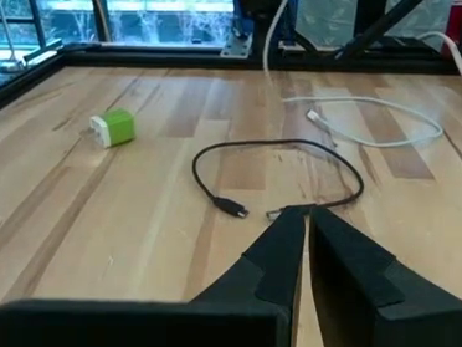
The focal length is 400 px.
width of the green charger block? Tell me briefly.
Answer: I'd put it at 4.4 cm.
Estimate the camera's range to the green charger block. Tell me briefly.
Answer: 46.0 cm or so.
